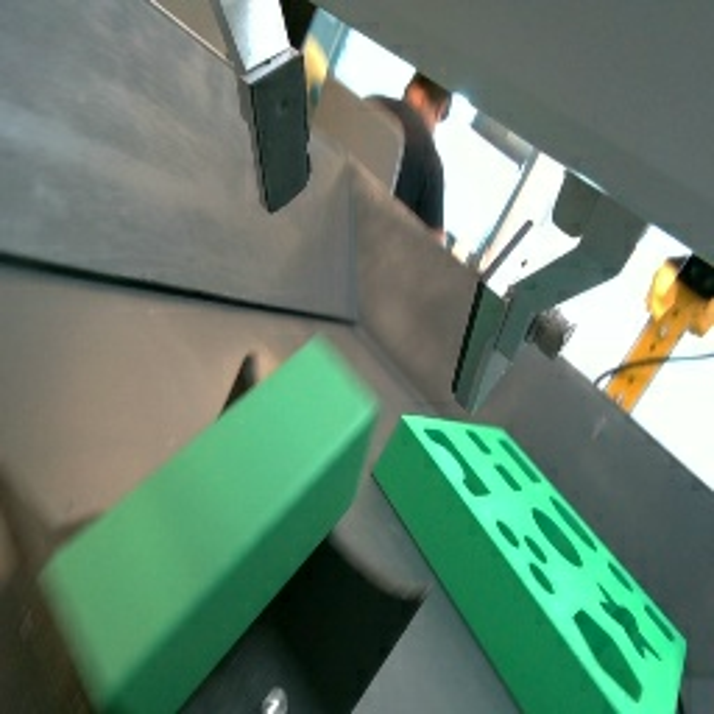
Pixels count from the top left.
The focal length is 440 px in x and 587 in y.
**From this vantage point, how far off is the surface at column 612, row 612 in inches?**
I'd say 14.5 inches.

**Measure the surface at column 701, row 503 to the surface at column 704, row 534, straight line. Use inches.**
I get 1.0 inches.

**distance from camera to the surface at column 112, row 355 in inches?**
I'd say 11.2 inches.

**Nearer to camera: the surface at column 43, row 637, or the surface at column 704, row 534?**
The surface at column 43, row 637 is nearer.

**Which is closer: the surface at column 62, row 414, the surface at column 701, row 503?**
That's the surface at column 62, row 414.

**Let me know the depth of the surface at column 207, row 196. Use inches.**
The camera is 17.0 inches from the surface at column 207, row 196.

